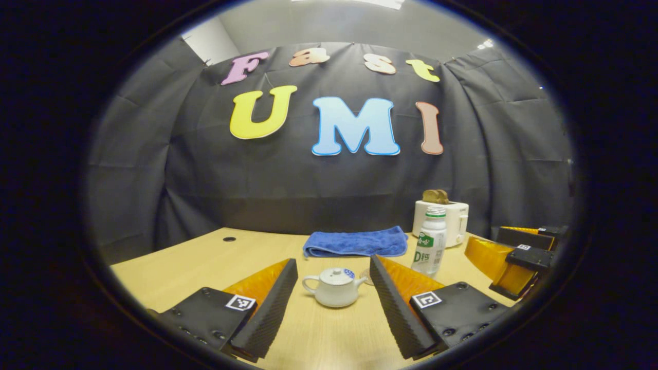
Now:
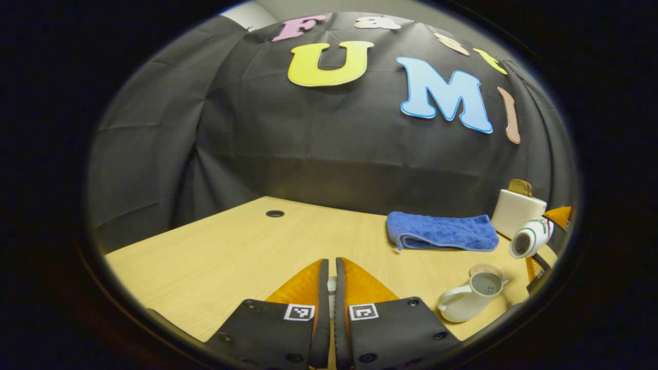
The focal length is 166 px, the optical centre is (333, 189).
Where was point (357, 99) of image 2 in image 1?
[282, 145]
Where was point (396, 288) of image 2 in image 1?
hidden
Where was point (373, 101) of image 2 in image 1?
[293, 145]
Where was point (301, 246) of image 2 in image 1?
[243, 259]
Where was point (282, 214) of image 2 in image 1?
[235, 239]
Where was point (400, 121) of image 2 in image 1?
[313, 160]
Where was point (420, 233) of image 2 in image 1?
[323, 245]
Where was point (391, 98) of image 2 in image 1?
[307, 140]
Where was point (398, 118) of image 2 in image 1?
[311, 159]
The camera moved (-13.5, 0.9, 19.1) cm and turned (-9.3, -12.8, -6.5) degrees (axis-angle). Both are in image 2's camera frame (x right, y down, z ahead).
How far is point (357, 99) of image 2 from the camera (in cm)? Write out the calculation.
Match in image 1: (282, 145)
Lens distortion: too large to triangulate
Depth ≈ 49.2 cm
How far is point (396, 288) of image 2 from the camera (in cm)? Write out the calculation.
Match in image 1: hidden, so can't triangulate
Depth ≈ 20.9 cm
